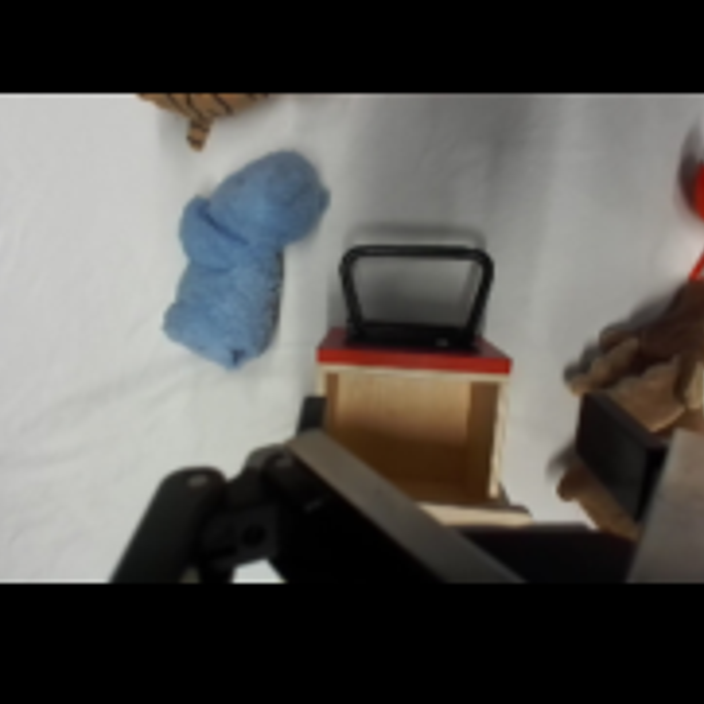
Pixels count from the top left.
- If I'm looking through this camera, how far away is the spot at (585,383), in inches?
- roughly 13.8 in
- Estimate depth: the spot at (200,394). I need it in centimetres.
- roughly 39.4 cm
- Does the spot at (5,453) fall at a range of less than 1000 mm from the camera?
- yes
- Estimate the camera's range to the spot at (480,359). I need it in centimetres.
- roughly 28.4 cm
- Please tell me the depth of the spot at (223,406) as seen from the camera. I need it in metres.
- roughly 0.396 m
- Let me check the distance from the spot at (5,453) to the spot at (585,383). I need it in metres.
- roughly 0.490 m
